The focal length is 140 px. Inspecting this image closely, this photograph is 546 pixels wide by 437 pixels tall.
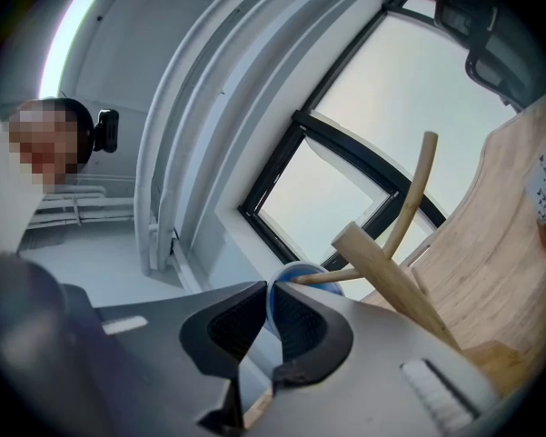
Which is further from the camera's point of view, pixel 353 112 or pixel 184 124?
pixel 353 112

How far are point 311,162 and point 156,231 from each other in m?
1.658

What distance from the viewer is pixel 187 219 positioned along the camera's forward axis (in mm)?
1219

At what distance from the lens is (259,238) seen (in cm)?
113.2

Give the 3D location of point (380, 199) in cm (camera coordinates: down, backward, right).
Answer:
(-11.5, -72.9, 67.2)

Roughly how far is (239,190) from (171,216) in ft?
2.028

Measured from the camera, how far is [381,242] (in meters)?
0.718

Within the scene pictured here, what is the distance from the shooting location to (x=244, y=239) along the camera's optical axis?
1.022 meters

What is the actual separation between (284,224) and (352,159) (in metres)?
0.699

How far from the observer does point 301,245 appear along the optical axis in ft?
3.551

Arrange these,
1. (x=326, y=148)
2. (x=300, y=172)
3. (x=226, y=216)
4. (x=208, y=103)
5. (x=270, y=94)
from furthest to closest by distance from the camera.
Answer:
(x=226, y=216) → (x=300, y=172) → (x=326, y=148) → (x=270, y=94) → (x=208, y=103)

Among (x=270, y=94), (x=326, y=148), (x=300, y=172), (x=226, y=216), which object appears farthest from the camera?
(x=226, y=216)

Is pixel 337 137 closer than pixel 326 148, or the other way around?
pixel 337 137

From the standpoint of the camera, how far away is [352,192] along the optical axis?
2.701 ft

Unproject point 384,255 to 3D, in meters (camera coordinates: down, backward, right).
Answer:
(0.023, -0.068, 0.067)

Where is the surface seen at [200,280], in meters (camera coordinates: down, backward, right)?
(0.656, -1.279, -0.761)

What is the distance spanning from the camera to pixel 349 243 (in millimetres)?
78

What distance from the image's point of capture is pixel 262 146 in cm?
91.7

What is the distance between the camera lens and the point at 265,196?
113.8 centimetres

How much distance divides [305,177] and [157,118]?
3.304ft

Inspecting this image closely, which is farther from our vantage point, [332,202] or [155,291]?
[155,291]

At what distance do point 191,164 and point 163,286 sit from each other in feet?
4.554

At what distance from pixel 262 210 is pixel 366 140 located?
97.2 cm
